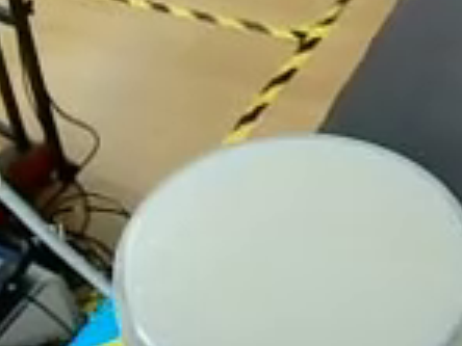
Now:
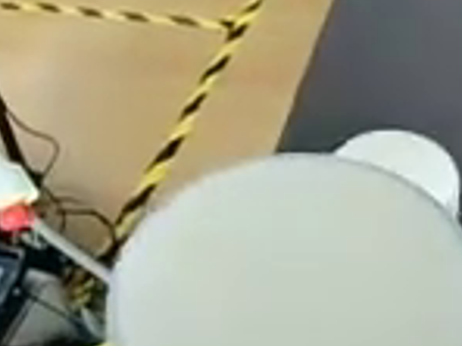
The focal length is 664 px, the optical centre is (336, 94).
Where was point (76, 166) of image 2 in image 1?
[113, 162]
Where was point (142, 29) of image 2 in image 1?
[209, 30]
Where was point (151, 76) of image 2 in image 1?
[211, 79]
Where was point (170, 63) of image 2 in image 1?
[233, 69]
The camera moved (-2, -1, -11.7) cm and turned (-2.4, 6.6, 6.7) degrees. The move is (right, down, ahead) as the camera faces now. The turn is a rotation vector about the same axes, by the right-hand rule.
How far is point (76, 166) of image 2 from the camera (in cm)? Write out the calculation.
In image 1: (113, 162)
Lens distortion: too large to triangulate
Depth by eye ≈ 154.4 cm
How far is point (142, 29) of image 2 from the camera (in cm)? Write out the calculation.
In image 1: (209, 30)
Lens distortion: too large to triangulate
Depth by eye ≈ 201.9 cm
